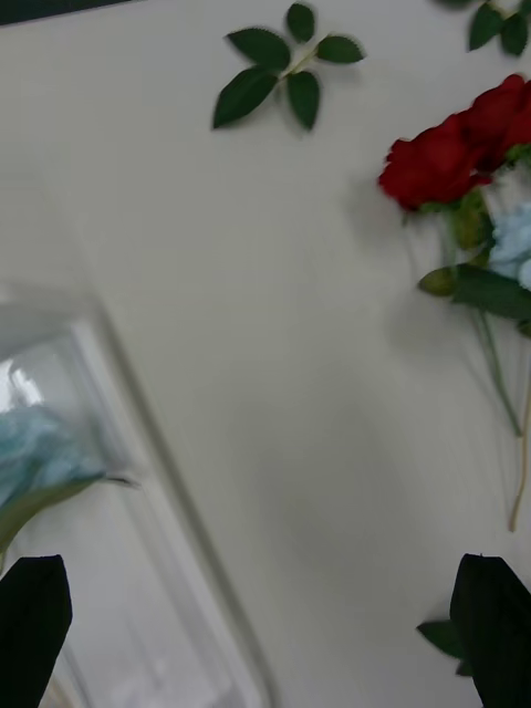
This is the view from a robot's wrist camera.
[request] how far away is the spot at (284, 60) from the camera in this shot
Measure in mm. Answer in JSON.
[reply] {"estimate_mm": 392}
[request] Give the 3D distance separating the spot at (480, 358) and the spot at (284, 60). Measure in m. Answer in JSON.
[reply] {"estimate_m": 0.341}
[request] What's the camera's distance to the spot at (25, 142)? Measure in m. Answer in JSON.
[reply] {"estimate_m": 0.342}
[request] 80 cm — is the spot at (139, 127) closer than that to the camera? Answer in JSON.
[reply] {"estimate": true}
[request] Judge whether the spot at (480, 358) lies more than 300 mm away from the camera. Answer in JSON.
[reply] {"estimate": true}
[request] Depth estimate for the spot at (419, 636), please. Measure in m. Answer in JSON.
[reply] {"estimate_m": 0.407}
